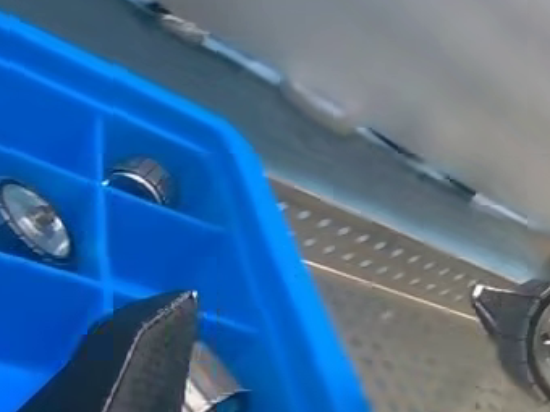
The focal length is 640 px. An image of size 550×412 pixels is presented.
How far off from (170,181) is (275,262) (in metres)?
0.078

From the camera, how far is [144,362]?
79 millimetres

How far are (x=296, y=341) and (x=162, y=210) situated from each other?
73 mm

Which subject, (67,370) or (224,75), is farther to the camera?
(224,75)

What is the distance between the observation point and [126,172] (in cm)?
25.6

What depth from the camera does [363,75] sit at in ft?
2.259

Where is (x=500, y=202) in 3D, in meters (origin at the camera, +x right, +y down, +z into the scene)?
(0.305, -0.003, 0.841)

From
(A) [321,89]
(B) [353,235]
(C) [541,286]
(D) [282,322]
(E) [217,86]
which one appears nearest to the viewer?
(C) [541,286]

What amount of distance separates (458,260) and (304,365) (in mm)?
291

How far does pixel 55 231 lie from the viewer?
0.681 ft

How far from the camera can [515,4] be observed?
0.679 meters

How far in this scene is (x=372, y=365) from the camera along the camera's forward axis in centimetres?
31.2

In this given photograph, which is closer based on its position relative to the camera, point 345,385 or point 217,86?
point 345,385

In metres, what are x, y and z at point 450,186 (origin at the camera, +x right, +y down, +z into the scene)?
(0.212, -0.022, 0.761)

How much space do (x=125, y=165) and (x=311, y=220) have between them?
147mm

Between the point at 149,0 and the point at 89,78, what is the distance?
1.223 ft

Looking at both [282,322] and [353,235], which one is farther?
[353,235]

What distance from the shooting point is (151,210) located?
0.231 meters

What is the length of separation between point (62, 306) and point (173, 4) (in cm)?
48.2

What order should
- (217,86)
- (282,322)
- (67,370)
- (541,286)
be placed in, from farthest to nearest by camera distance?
(217,86)
(282,322)
(541,286)
(67,370)

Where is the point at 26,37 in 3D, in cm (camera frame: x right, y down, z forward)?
(-9.4, -6.3, 24.9)

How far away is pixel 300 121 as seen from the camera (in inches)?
23.54

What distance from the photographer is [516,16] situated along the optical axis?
2.258 ft
